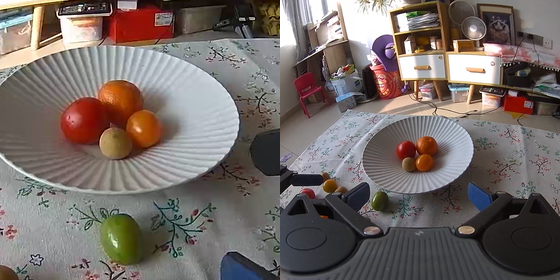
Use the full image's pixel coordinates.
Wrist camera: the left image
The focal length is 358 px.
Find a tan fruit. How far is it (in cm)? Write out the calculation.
Position in the image: (116, 144)
Opposite edges: (108, 128), (121, 159)
Span in the image = sqrt((121 - 108)**2 + (159 - 128)**2) = 34 px
True span ~ 2.5 cm
Depth = focal length * true span / span in the image = 358 * 2.5 / 34 = 26.3 cm
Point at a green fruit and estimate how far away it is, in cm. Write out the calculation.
Position in the image: (121, 239)
Opposite edges: (120, 213), (122, 264)
Span in the image = sqrt((122 - 120)**2 + (264 - 213)**2) = 51 px
True span ~ 3.2 cm
Depth = focal length * true span / span in the image = 358 * 3.2 / 51 = 22.5 cm
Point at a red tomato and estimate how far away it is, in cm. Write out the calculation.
Position in the image: (83, 120)
Opposite edges: (61, 129), (107, 114)
Span in the image = sqrt((107 - 61)**2 + (129 - 114)**2) = 48 px
True span ~ 3.9 cm
Depth = focal length * true span / span in the image = 358 * 3.9 / 48 = 29.1 cm
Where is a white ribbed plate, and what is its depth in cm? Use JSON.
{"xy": [21, 149], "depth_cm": 25.6}
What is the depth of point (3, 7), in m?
1.007
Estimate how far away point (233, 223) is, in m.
0.240
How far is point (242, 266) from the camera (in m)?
0.114
